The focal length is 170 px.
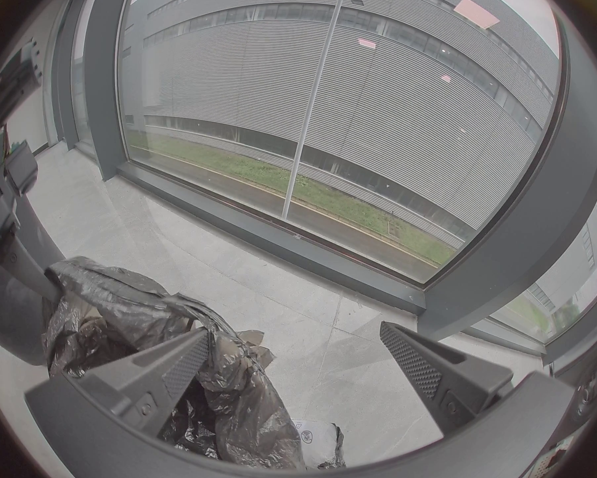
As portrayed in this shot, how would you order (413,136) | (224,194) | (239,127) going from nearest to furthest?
(413,136) < (239,127) < (224,194)

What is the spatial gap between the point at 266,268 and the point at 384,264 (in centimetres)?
34.8

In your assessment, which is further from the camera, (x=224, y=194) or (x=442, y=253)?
(x=224, y=194)

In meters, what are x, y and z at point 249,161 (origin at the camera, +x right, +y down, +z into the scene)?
(-0.132, -0.210, 0.434)

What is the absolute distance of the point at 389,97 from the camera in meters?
0.242

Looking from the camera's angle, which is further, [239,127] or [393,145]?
[239,127]

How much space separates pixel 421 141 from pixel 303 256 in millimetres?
383

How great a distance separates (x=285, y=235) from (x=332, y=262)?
153 mm

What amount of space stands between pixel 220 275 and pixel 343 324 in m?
0.333

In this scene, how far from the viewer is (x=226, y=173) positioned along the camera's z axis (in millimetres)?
484

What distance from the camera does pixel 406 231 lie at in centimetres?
39.8

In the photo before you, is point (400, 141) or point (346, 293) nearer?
point (400, 141)

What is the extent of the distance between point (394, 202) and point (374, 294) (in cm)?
25.6

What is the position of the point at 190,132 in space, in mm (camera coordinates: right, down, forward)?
(-337, -334, 429)

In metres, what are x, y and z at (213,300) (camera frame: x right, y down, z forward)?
(-0.197, 0.143, 0.361)

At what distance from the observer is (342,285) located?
0.469 metres

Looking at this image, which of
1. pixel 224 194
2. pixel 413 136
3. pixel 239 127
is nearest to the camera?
pixel 413 136

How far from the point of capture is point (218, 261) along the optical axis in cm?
43.6

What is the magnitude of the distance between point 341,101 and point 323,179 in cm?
17.7

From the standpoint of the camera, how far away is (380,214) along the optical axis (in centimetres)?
39.8

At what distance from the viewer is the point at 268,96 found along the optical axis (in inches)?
12.29

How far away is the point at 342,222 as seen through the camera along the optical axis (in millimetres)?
451

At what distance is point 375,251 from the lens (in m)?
0.467
